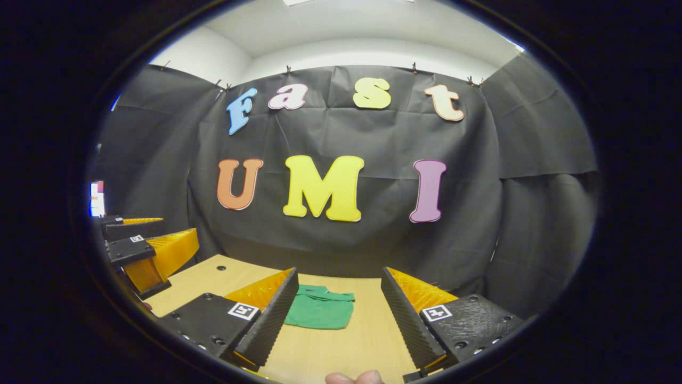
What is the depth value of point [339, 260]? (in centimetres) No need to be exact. It's about 74 centimetres away.
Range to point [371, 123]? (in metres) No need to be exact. 0.75 metres.
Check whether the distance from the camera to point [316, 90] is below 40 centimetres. no
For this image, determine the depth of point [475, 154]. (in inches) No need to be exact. It's about 25 inches away.
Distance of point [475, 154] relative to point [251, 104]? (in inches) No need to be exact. Around 51 inches.
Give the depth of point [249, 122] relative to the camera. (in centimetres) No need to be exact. That's 79 centimetres.
